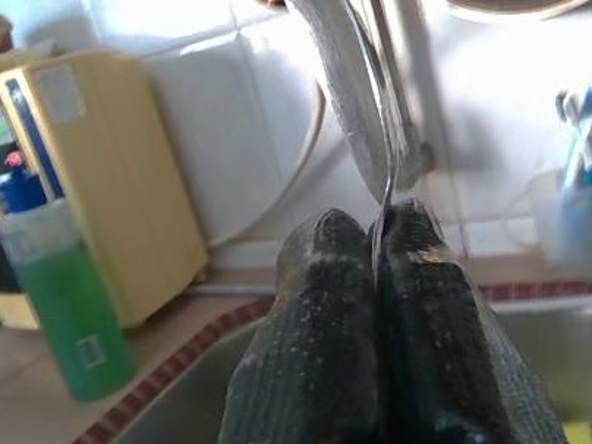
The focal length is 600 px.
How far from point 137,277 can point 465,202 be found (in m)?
0.328

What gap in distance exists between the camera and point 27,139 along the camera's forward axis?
54.8 cm

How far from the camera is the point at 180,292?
25.11 inches

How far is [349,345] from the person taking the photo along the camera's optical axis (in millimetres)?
64

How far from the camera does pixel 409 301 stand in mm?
69

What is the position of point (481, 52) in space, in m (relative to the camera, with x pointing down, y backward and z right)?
(-0.149, -0.506, 0.161)

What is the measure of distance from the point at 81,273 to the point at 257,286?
0.675 feet

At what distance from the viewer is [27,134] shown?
1.791 ft

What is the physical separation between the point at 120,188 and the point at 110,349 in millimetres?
161

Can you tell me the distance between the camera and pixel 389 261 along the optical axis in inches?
3.12

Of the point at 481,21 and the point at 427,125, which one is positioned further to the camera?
the point at 427,125

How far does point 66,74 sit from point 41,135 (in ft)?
0.209

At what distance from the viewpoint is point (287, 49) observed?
599mm

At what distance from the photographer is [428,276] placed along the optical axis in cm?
7.2

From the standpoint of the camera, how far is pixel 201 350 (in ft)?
1.873

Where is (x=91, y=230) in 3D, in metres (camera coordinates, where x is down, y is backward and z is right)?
(0.007, -0.555, -0.189)

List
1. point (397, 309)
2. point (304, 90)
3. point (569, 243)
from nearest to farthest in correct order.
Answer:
point (397, 309)
point (569, 243)
point (304, 90)

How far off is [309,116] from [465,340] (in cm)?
56.3

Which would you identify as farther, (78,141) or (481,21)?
(78,141)

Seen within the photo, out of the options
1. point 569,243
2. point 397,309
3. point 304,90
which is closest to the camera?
point 397,309

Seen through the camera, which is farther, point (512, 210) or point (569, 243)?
point (512, 210)

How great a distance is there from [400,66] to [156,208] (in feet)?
0.945

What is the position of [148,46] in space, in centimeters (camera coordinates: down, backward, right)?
(-20.5, -68.9, -17.2)
